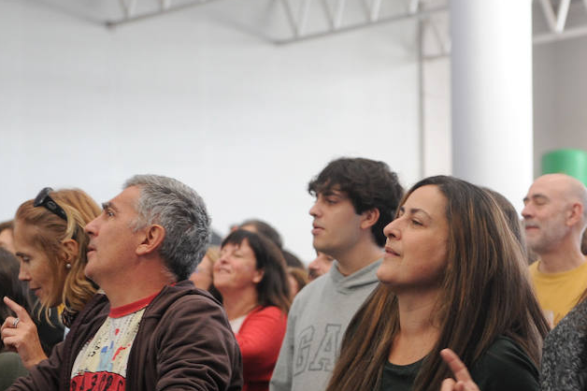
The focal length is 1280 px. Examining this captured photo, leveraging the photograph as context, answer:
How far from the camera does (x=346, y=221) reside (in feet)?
12.7

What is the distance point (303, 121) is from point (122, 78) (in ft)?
9.49

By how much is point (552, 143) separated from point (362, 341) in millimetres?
19109

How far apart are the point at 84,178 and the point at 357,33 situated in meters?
5.28

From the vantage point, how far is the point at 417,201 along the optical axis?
2.86 m

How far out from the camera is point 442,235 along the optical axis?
280cm

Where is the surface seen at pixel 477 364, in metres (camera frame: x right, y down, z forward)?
(0.38, 0.35, 2.62)

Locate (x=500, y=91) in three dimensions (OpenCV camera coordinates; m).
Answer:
(0.88, -0.44, 5.43)

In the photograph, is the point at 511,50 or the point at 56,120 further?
the point at 56,120

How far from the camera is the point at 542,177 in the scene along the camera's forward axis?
15.0 ft

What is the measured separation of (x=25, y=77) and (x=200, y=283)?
34.7 feet

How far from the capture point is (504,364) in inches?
102

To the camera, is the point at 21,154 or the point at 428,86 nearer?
the point at 21,154

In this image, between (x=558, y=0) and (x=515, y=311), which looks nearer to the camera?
(x=515, y=311)

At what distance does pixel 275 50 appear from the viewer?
1858 cm

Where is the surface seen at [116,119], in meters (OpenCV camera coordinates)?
(-2.25, -0.97, 16.72)

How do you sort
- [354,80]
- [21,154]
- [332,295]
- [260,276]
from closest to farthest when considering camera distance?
[332,295] → [260,276] → [21,154] → [354,80]

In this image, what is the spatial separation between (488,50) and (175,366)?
126 inches

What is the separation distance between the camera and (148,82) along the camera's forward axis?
17.2m

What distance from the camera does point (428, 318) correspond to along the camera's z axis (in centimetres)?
279

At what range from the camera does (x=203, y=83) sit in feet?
58.0

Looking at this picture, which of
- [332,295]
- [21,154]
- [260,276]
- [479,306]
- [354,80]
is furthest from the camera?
[354,80]

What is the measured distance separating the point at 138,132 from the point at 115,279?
14117mm
